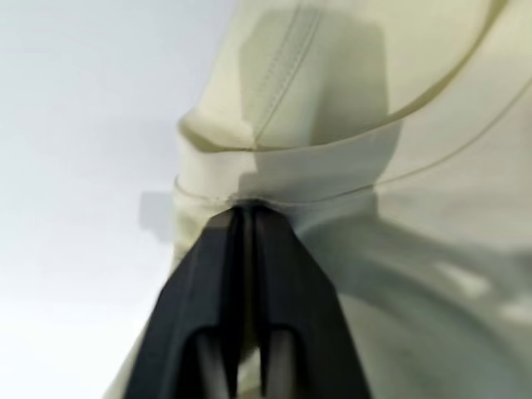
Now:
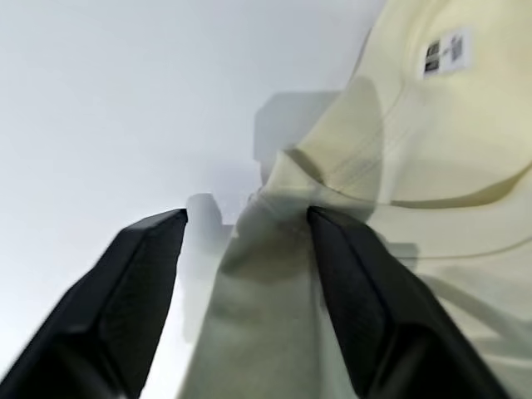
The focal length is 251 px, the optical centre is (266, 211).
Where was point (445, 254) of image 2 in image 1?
[404, 167]
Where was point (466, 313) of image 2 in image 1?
[436, 226]
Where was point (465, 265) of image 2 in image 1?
[426, 174]
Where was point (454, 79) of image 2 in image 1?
out of view
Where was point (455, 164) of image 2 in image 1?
[399, 61]
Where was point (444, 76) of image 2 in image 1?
out of view
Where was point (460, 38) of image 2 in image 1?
out of view
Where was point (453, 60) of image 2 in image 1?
out of view
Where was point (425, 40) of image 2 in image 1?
out of view
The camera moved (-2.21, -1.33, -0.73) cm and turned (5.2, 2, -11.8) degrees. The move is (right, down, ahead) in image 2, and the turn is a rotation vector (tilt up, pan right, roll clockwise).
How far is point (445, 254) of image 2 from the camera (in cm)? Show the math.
Same point in image 1: (404, 167)
Lens distortion: small
With the camera's turn undone = (404, 167) rotated by (-5.2, -2, 11.8) degrees = (396, 218)
Shift in x = 396 - 445 = -49 px
Pixels from centre = 396 - 266 = 130 px
Depth = (focal length * move right - pixels from centre * move ahead) / shift = (251 * (-2.21) - 130 * (-0.73)) / (-49) = (-554.71 - (-94.9)) / (-49) = -459.81 / (-49) = 9.4 cm
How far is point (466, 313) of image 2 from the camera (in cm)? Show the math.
Same point in image 1: (436, 226)
Lens distortion: small
With the camera's turn undone = (436, 226) rotated by (-5.2, -2, 11.8) degrees = (417, 282)
Shift in x = 417 - 466 = -49 px
Pixels from centre = 417 - 266 = 151 px
Depth = (focal length * move right - pixels from centre * move ahead) / shift = (251 * (-2.21) - 151 * (-0.73)) / (-49) = (-554.71 - (-110.23)) / (-49) = -444.48 / (-49) = 9.1 cm
